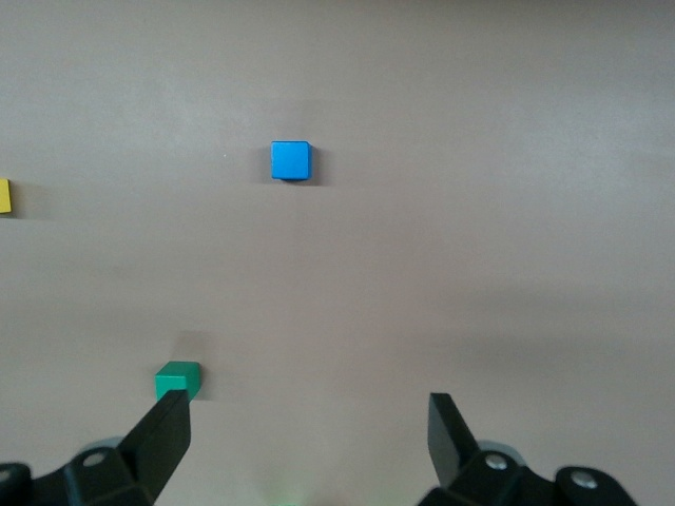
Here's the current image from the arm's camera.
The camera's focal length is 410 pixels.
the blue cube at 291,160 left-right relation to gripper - left
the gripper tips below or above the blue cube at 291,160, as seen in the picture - below
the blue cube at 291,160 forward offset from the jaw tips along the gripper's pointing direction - 396 mm
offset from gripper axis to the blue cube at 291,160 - left 50 mm / up 139 mm
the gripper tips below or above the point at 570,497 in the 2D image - above
